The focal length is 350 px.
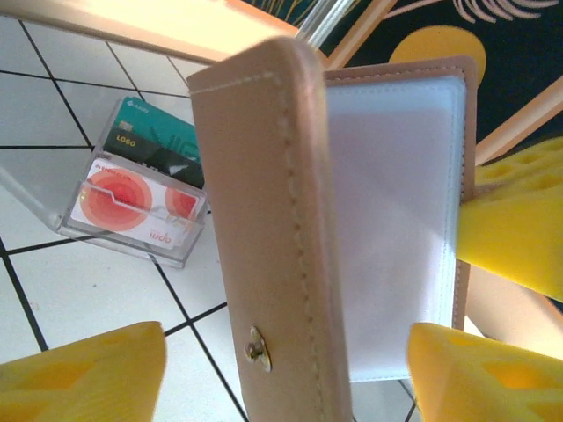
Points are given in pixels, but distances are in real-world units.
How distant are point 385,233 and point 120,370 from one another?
0.256 feet

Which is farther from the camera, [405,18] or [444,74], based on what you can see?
[405,18]

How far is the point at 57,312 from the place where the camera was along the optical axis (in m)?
0.23

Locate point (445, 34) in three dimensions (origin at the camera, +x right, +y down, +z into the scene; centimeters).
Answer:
(30.6, -33.0, 63.7)

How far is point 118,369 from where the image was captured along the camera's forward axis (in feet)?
0.23

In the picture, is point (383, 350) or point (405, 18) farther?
point (405, 18)

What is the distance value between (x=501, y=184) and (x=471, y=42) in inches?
25.28

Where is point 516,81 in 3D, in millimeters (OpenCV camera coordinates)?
(403, -224, 585)

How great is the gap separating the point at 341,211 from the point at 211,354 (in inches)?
8.92

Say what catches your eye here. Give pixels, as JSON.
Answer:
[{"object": "clear plastic box", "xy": [142, 206]}]

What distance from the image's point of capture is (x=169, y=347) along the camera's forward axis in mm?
266

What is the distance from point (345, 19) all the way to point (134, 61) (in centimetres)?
46.9

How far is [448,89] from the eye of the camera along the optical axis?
0.317 ft

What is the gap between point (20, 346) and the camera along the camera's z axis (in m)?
0.21

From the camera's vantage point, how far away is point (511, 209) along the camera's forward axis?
101mm

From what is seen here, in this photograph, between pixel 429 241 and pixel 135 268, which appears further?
pixel 135 268

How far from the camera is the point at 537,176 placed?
107 mm

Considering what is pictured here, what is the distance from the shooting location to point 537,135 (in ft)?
1.90
